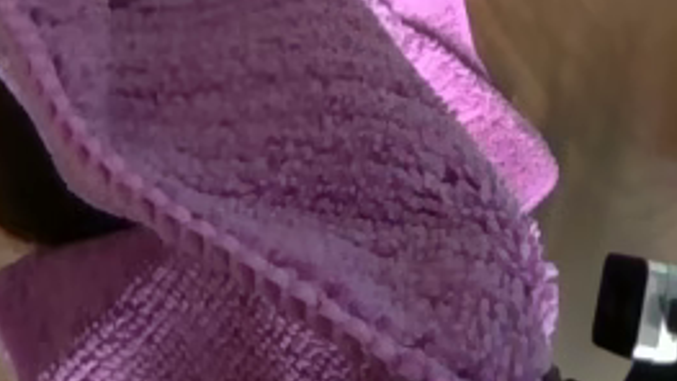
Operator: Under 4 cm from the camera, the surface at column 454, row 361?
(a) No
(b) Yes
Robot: a
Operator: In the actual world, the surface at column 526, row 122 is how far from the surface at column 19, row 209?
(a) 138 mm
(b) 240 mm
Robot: b
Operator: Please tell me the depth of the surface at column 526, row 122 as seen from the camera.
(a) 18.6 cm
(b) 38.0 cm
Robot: b
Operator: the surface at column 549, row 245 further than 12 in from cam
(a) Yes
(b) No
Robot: a
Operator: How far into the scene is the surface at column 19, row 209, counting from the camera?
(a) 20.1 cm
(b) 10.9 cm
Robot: a
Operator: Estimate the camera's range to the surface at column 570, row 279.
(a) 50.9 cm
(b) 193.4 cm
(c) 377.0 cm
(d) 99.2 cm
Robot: a
